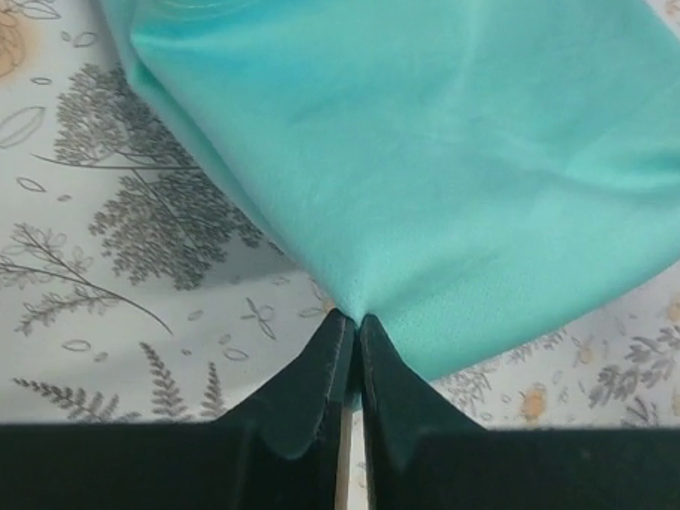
Input: Which has the lower depth value, the spot at (597, 31) or the spot at (584, 406)?
a) the spot at (584, 406) b) the spot at (597, 31)
Output: b)
Input: Which has the lower depth value, the spot at (601, 320) or the spot at (310, 219)?
a) the spot at (601, 320) b) the spot at (310, 219)
Output: b)
Input: Which has the lower depth value, the spot at (58, 272) or the spot at (509, 247)?
a) the spot at (509, 247) b) the spot at (58, 272)
Output: a)
